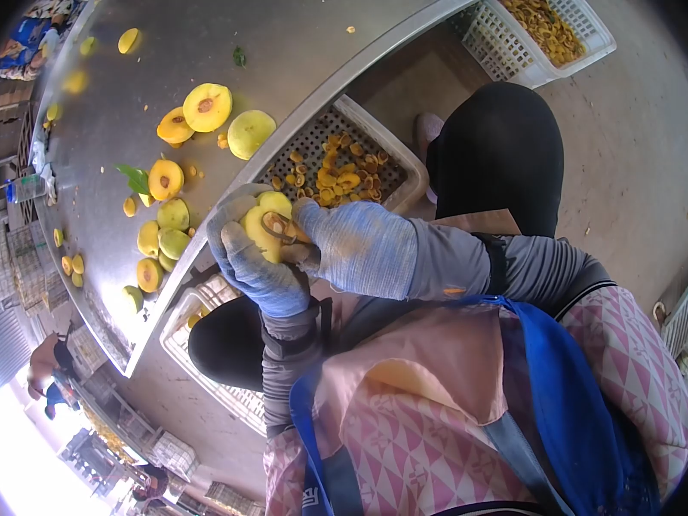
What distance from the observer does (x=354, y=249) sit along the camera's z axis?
8.10 inches

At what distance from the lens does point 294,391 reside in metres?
0.24

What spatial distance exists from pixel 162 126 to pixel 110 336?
734mm

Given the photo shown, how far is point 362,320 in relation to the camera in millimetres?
372

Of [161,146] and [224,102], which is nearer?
[224,102]

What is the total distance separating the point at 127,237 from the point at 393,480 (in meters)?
0.63

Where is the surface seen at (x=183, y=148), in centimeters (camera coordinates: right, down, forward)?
(-26.0, -18.0, 34.5)

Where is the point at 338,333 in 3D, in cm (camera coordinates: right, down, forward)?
(-0.9, 11.9, 40.6)

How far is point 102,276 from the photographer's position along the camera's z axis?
50.1 centimetres

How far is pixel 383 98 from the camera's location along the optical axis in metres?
0.62

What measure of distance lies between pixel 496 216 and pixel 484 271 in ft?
0.25

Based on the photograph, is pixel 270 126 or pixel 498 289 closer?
pixel 498 289

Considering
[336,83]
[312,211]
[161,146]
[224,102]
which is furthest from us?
[161,146]

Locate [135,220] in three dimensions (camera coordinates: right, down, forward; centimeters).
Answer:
(-42.5, -8.0, 41.2)

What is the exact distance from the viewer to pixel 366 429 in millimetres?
195

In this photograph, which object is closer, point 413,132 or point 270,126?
point 270,126

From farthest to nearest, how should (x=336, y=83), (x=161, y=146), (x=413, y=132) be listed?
(x=413, y=132) → (x=161, y=146) → (x=336, y=83)

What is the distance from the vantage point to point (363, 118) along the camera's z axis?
0.40 meters

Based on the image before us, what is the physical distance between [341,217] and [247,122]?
193 millimetres

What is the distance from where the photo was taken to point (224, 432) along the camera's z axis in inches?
52.95

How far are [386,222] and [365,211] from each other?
2.0 cm

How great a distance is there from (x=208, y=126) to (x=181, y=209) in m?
0.15

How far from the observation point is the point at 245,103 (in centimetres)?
30.9
